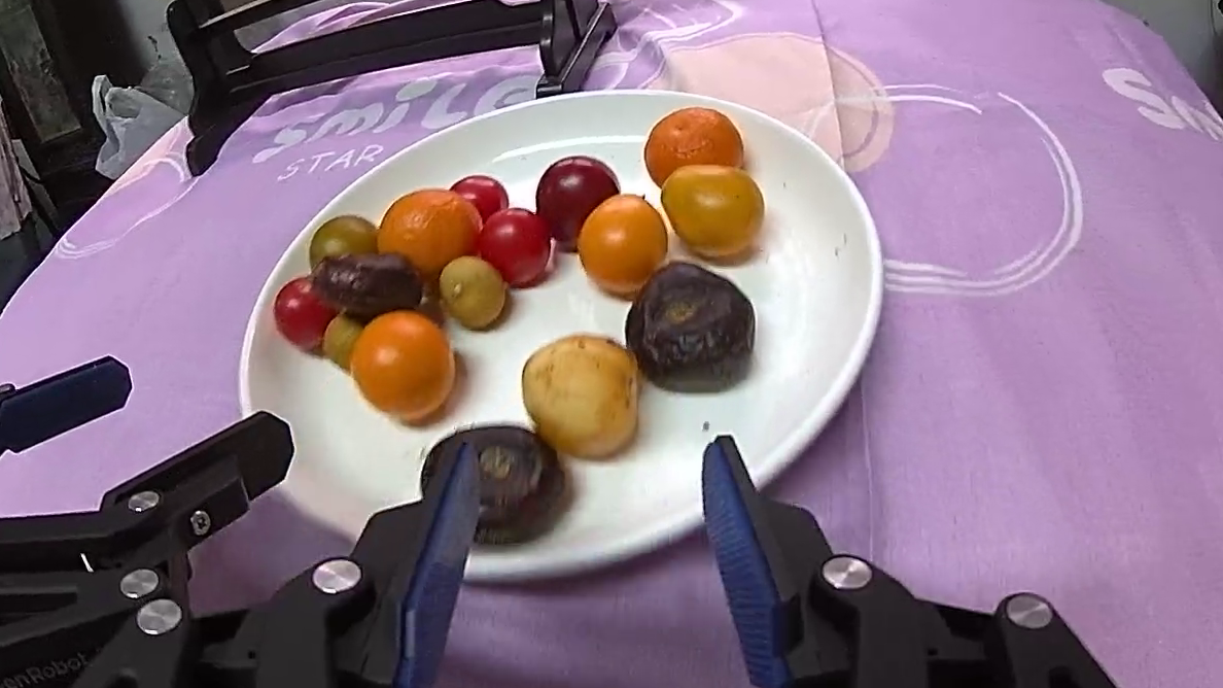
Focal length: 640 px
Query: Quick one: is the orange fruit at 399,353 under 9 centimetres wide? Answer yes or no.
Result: yes
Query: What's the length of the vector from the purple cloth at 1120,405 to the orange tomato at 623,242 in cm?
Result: 19.4 centimetres
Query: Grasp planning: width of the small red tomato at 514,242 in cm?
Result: 3.2 centimetres
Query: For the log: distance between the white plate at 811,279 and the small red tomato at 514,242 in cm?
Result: 11.8 centimetres
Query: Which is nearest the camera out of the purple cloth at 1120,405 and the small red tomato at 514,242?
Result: the purple cloth
